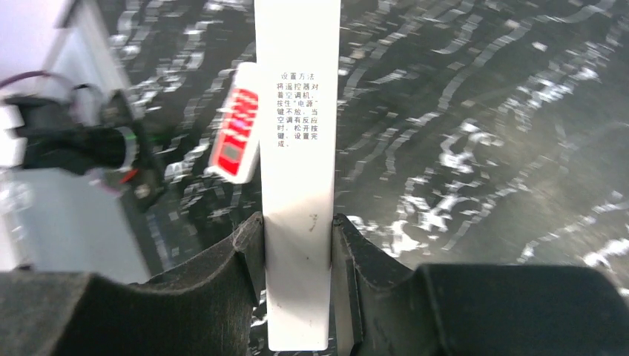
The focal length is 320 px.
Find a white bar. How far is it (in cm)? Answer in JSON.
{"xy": [295, 22], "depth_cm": 10.6}
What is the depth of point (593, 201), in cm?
22.3
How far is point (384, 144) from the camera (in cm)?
29.7
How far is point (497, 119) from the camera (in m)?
0.252
